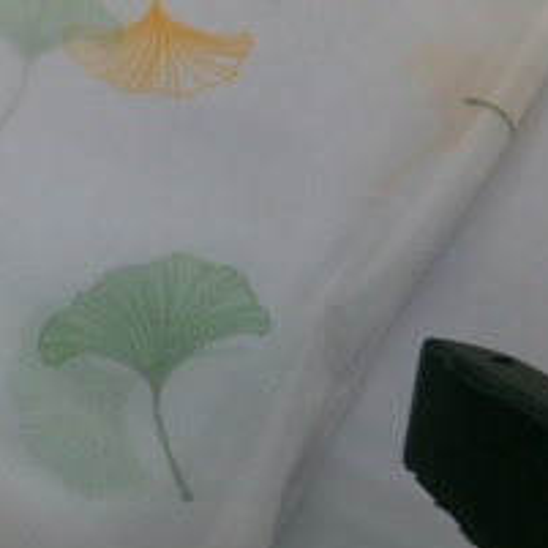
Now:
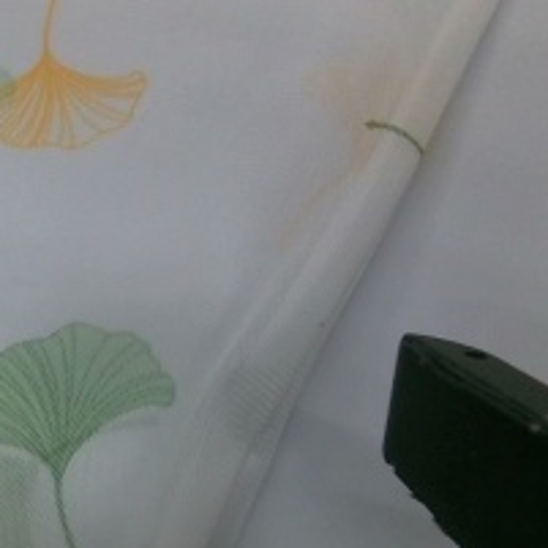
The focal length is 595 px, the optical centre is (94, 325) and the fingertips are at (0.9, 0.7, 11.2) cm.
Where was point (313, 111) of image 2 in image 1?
[412, 85]
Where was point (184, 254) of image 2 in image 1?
[282, 202]
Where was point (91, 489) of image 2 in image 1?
[188, 403]
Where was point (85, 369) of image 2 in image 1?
[185, 296]
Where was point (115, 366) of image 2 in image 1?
[214, 296]
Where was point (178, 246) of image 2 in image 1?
[277, 195]
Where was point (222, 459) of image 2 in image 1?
[313, 385]
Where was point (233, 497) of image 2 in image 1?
[319, 420]
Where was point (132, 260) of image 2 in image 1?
[233, 203]
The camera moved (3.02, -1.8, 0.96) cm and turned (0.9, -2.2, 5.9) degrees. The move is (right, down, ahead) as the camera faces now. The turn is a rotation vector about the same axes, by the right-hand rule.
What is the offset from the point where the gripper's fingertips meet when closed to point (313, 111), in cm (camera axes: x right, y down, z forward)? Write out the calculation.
Match in image 1: (412, 85)
Lens distortion: small
Without the rotation = (412, 85) rotated by (-0.9, 2.2, -5.9) degrees = (413, 58)
Parallax in x = 413 - 313 = 100 px
Pixels from centre = 413 - 94 = 319 px
Depth = (focal length × move right - pixels from centre × move ahead) / parallax = (595 × 3.02 - 319 × 0.96) / 100 = (1796.9 - 306.24) / 100 = 1490.66 / 100 = 14.9 cm
Right of the camera = (x - centre x) × depth / focal length = (313 - 94) × 14.9 / 595 = 5.5 cm
Down from the camera = (y - centre y) × depth / focal length = (111 - 325) × 14.9 / 595 = -5.4 cm
Offset = (right, down, depth) - fingertips = (5.5, -5.4, 14.9) - (0.9, 0.7, 11.2) = (4.6, -6.1, 3.7) cm
Between the fingers? no
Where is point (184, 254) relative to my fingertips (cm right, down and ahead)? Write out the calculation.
Match in image 1: (282, 202)
Lens distortion: small
Without the rotation = (282, 202) rotated by (-0.9, 2.2, -5.9) degrees = (293, 190)
Parallax in x = 293 - 184 = 109 px
Pixels from centre = 293 - 94 = 199 px
Depth = (focal length × move right - pixels from centre × move ahead) / parallax = (595 × 3.02 - 199 × 0.96) / 109 = (1796.9 - 191.04) / 109 = 1605.86 / 109 = 14.7 cm
Right of the camera = (x - centre x) × depth / focal length = (184 - 94) × 14.7 / 595 = 2.2 cm
Down from the camera = (y - centre y) × depth / focal length = (254 - 325) × 14.7 / 595 = -1.8 cm
Offset = (right, down, depth) - fingertips = (2.2, -1.8, 14.7) - (0.9, 0.7, 11.2) = (1.3, -2.5, 3.5) cm
Between the fingers? no
